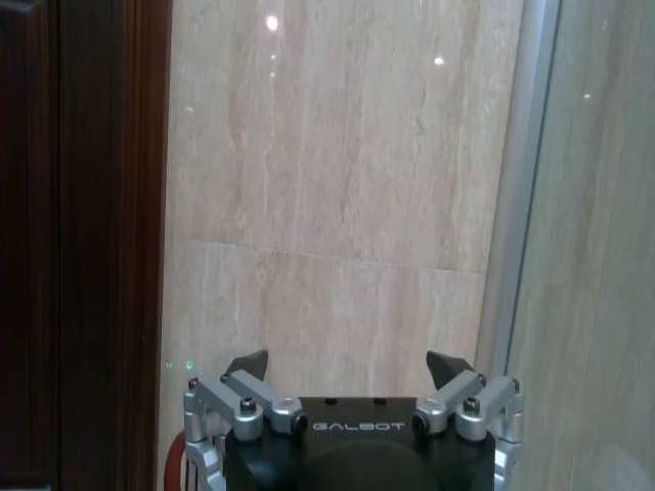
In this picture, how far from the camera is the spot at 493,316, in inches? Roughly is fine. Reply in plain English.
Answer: Looks like 20 in.
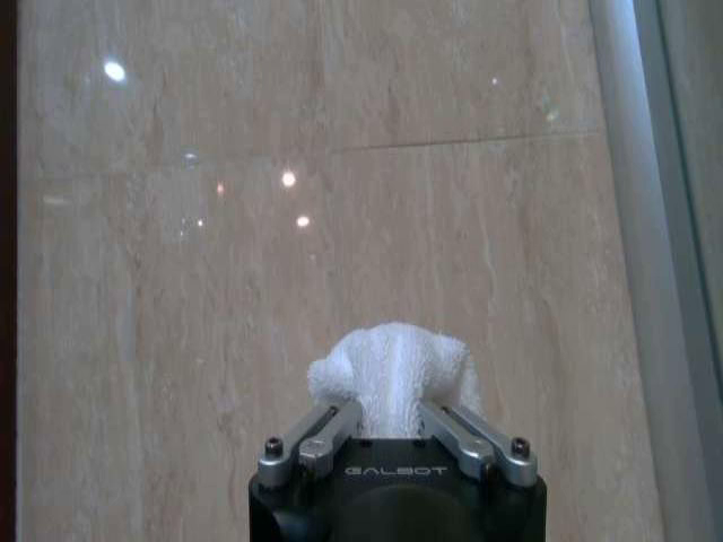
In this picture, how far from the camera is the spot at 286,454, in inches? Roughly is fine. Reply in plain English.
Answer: Looks like 5 in.
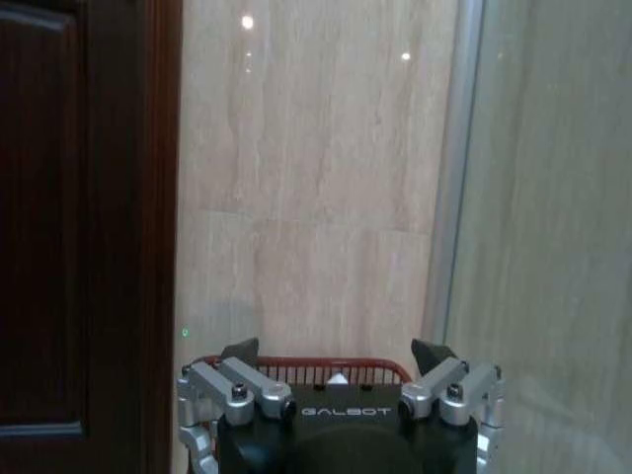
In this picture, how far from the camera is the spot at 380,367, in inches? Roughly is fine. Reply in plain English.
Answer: Looks like 25 in.
